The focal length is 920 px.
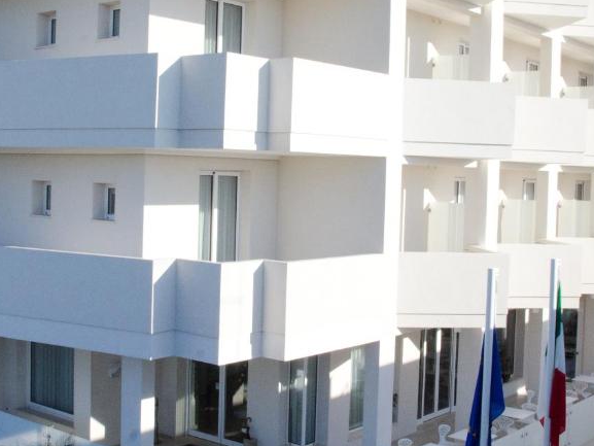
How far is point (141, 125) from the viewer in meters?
14.0

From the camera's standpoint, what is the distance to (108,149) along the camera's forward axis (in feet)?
51.0

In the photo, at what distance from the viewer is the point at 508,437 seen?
1629 centimetres

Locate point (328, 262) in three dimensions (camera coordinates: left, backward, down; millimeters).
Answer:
(-514, -14672, 621)

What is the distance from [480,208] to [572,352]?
8343 mm

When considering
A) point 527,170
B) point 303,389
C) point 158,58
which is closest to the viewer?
point 158,58

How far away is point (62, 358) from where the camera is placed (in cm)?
1878

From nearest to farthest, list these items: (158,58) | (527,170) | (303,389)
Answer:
(158,58)
(303,389)
(527,170)

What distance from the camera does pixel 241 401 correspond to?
18.0 m

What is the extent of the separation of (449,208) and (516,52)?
6.28m

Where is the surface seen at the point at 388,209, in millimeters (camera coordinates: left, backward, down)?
(-1599, -15939, -234)

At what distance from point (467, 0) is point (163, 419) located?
397 inches

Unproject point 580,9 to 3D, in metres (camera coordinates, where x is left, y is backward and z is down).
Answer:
(-5.85, -18.48, -4.41)

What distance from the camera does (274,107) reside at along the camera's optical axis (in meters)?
14.2

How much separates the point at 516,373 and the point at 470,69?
9368mm

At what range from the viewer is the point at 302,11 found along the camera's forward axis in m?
17.1

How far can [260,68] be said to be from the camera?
46.3 feet

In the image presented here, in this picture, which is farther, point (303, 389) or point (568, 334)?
point (568, 334)

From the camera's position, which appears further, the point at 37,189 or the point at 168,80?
the point at 37,189

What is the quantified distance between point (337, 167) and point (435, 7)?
145 inches

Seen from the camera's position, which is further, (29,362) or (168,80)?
(29,362)

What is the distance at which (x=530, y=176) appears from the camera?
75.4ft

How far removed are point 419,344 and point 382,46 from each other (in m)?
6.95
